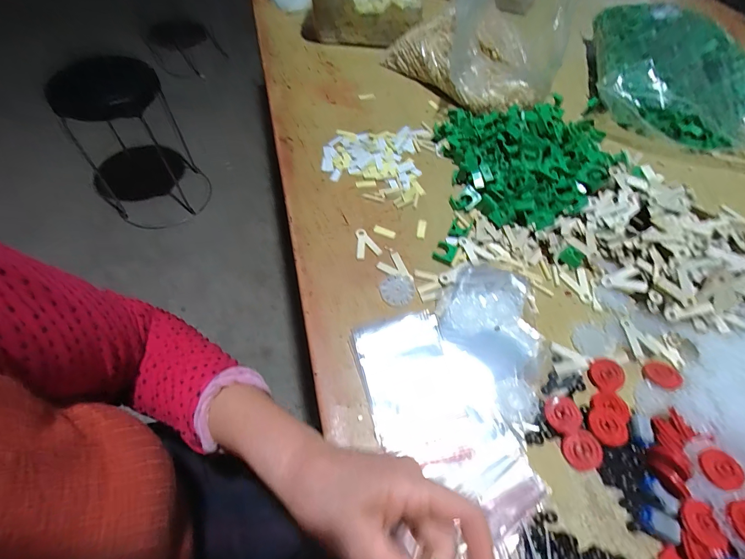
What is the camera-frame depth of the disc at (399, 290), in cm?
39.7
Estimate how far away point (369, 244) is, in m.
0.433
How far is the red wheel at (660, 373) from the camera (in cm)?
35.9
